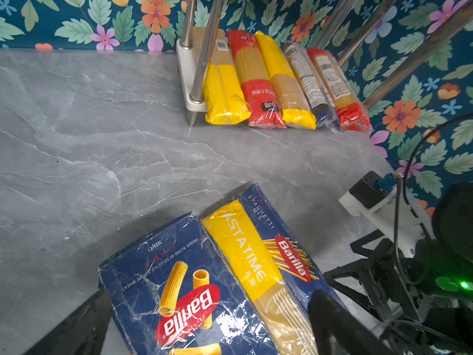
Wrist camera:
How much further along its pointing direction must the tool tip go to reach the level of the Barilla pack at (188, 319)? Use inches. approximately 3.3 in
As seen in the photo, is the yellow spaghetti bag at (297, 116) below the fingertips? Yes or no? no
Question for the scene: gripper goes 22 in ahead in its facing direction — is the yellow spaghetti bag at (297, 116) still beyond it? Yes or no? no
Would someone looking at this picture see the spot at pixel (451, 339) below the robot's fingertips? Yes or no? yes
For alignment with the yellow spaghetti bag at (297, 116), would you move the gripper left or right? right
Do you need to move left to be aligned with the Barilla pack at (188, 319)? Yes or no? yes
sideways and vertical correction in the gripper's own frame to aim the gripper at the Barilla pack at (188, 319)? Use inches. left: 1.2 in, down: 6.0 in
